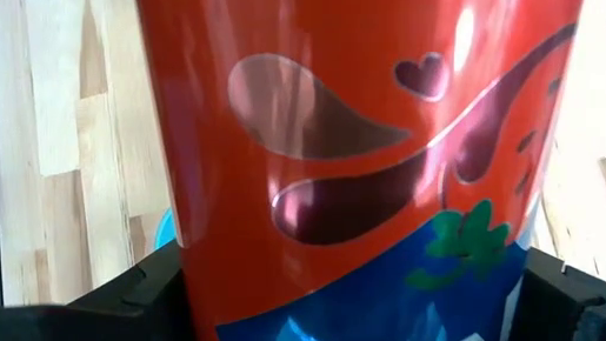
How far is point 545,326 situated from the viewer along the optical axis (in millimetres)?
68

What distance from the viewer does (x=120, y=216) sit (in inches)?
14.09

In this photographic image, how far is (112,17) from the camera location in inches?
15.27

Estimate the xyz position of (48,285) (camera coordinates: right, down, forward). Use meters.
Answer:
(-0.240, 0.108, 0.361)

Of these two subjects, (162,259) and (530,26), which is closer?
(530,26)

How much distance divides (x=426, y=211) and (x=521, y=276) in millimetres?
31

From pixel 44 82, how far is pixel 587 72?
1.664ft

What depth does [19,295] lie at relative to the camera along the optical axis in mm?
365

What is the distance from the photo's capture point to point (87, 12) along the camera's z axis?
1.292 feet

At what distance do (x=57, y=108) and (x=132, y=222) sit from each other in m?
0.14

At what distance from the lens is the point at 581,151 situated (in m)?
0.30

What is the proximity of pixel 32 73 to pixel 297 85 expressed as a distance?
1.481ft

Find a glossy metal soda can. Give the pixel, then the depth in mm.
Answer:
(363,145), 53 mm

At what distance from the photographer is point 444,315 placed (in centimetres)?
6.1

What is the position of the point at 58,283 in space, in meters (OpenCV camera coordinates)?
(-0.230, 0.107, 0.360)

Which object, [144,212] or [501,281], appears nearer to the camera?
[501,281]

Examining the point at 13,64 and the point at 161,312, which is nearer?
the point at 161,312

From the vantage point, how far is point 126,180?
362 mm
